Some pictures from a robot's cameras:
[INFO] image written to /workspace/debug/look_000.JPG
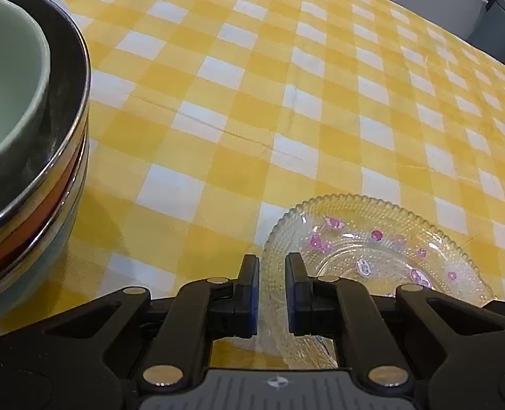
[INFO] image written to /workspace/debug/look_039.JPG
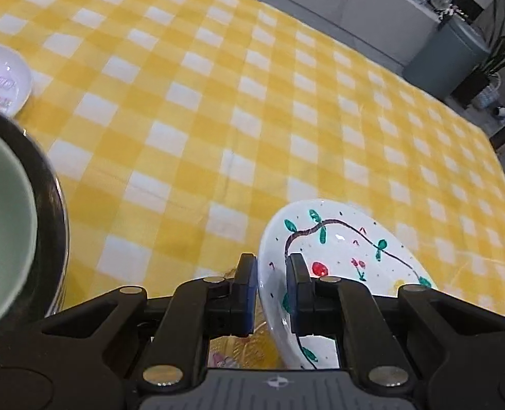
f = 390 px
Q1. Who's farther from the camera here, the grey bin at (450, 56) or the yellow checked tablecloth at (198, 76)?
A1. the grey bin

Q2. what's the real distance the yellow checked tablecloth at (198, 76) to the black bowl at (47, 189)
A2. 9.7 inches

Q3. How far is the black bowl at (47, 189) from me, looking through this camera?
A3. 5.3 inches

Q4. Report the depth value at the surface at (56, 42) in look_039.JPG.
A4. 11.3 inches

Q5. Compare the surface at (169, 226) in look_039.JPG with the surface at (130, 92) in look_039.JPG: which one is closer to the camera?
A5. the surface at (169, 226) in look_039.JPG

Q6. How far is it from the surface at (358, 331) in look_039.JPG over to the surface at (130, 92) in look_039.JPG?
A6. 11.2 inches

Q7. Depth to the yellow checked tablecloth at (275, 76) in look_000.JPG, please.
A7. 10.9 inches

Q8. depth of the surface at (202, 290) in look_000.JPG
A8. 4.0 inches

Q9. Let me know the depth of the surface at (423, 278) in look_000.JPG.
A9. 7.3 inches

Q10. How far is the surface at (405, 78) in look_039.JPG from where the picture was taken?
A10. 64.7 inches

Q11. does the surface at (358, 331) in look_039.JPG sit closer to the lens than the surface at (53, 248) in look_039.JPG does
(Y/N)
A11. Y

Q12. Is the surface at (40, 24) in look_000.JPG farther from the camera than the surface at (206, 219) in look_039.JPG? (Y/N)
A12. N

